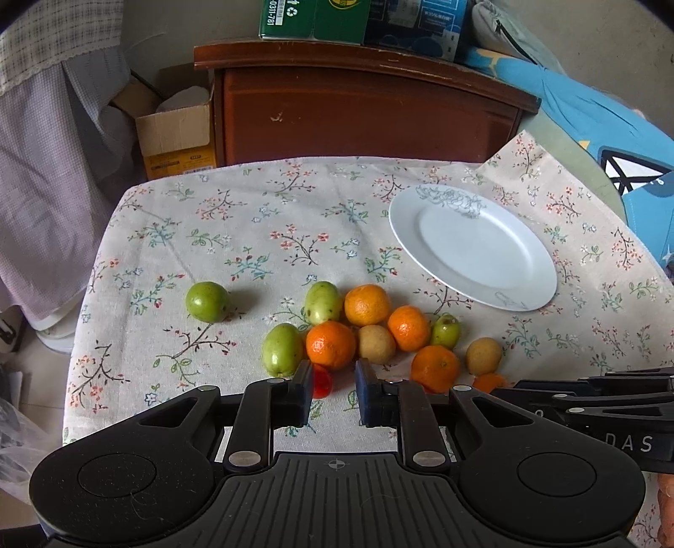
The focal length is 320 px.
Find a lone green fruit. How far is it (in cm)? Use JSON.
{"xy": [207, 302], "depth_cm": 20.1}
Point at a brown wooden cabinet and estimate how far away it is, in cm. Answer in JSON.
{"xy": [358, 110], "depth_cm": 34.3}
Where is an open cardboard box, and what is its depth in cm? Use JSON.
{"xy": [177, 135], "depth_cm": 40.1}
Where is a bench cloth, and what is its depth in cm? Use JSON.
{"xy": [253, 219], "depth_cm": 30.3}
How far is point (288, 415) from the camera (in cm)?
10.0
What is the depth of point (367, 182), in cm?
36.4
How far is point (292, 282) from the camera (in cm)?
25.3
